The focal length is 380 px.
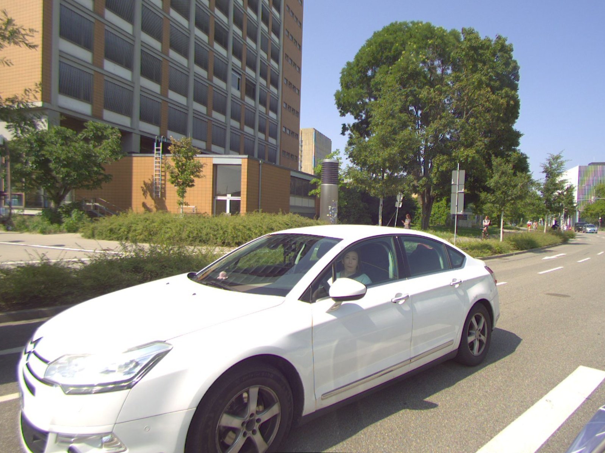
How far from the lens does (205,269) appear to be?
3.71 metres

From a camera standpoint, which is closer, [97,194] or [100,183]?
[100,183]

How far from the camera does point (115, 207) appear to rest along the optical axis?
27137 millimetres

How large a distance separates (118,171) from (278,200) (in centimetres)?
1148

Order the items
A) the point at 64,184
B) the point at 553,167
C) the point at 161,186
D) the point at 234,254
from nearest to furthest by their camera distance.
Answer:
the point at 234,254 < the point at 64,184 < the point at 161,186 < the point at 553,167

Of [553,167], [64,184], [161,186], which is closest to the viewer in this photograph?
[64,184]

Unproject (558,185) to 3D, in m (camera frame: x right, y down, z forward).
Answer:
(19.50, -3.02, 28.13)

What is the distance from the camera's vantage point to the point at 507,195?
809 inches

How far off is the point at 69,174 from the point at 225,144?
2308cm

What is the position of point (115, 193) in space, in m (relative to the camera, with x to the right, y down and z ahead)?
(-13.37, -2.25, 27.12)

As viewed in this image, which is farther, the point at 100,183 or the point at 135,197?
the point at 135,197

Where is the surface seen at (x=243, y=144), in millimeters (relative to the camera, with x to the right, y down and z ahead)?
(-7365, -9900, 47101)

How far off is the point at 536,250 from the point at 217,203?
65.2ft

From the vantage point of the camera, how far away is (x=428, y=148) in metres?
30.1

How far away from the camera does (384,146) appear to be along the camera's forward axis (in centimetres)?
1223

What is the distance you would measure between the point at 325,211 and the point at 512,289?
1178 cm

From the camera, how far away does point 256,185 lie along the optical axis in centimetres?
2547

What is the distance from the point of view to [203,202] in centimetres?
2532

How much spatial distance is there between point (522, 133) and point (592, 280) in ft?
80.6

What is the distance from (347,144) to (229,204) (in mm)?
14089

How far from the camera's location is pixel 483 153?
32.9m

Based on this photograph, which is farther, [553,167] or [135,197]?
[553,167]

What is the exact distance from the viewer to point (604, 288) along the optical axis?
876cm
